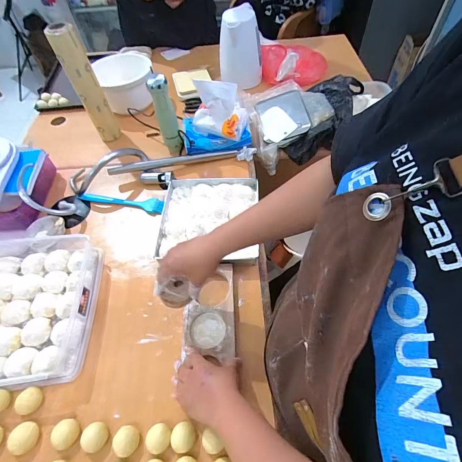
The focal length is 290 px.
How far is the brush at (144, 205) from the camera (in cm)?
76.6
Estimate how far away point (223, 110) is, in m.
0.731
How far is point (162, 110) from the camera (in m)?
0.756
